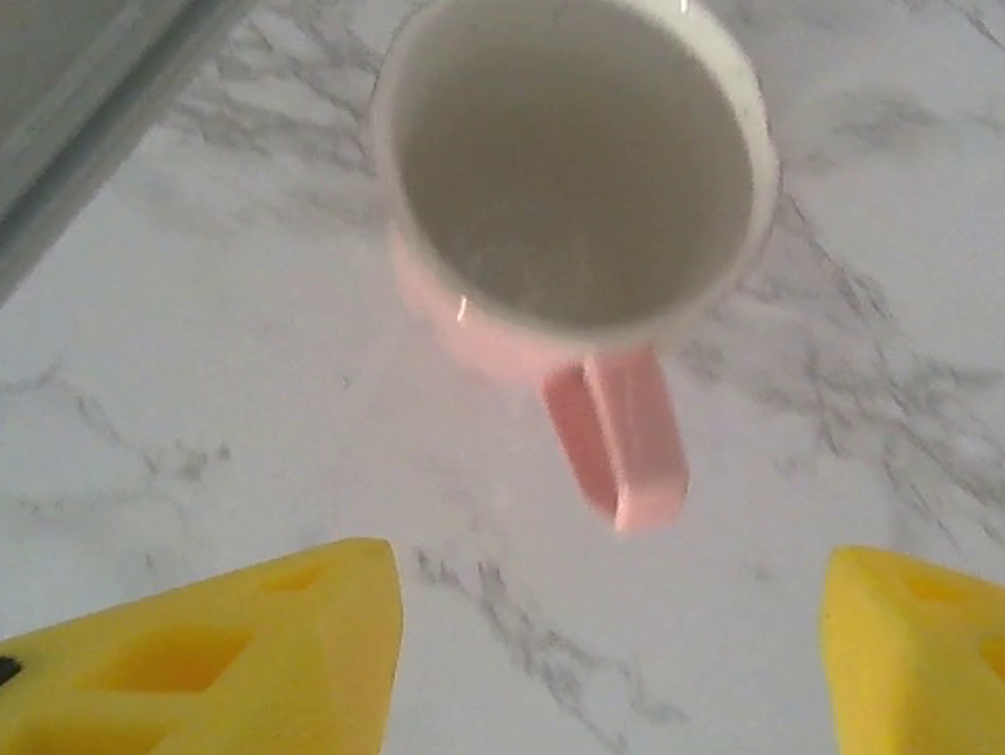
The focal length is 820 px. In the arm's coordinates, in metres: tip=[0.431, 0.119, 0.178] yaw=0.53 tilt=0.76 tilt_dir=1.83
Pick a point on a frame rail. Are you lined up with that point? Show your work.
Frame rail: pixel (128, 63)
Where the gripper would land if it went straight down: (486, 536)
Error right in the image ≈ -0.120 m
Error up in the image ≈ 0.146 m
Image right, in the arm's axes = (cos(yaw), sin(yaw)) = (cos(0.53), sin(0.53)) = (0.863, 0.506)
Image up, in the arm's axes = (-sin(yaw), cos(yaw)) = (-0.506, 0.863)
Move = error right · image right + error up · image up = -0.120 · (0.863, 0.506) + 0.146 · (-0.506, 0.863) = (-0.177, 0.065) m
New position = tip + move = (0.431, 0.119) + (-0.177, 0.065) = (0.254, 0.184) m
Length of the move = √((-0.177)² + 0.065²) = 0.189 m
Lined up (within 0.02 m)? 0.189 ≥ 0.02, so no
